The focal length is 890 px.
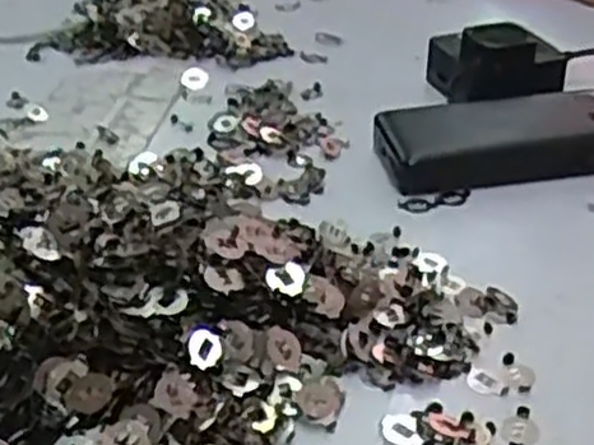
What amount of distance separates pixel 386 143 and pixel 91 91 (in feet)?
0.819

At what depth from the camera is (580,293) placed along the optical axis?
45.1 centimetres

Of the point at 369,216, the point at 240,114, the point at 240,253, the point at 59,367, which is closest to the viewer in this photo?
the point at 59,367

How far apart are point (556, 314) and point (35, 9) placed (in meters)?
0.588

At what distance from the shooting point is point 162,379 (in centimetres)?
37.3

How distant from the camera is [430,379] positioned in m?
0.398

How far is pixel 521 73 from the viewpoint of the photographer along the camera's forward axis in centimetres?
61.3

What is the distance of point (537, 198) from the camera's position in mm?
528

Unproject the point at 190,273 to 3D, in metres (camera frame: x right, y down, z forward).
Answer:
(-0.048, 0.023, 0.396)

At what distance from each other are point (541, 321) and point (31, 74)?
1.481 feet

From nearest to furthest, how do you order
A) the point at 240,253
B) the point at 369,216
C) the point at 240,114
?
the point at 240,253 < the point at 369,216 < the point at 240,114

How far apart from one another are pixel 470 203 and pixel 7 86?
373 mm

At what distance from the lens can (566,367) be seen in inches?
15.94

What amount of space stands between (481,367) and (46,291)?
197mm

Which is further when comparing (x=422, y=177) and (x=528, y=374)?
(x=422, y=177)

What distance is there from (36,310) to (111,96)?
33.1 centimetres

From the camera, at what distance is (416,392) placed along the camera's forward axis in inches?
15.52

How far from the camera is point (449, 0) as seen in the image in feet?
2.769

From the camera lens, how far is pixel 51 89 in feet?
2.238

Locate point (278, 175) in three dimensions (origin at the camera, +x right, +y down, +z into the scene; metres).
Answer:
(-0.011, -0.029, 0.552)

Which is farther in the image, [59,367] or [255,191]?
[255,191]

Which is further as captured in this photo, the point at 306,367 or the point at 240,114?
the point at 240,114

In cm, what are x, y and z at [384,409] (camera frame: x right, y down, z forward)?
(3.8, 8.2, 38.6)
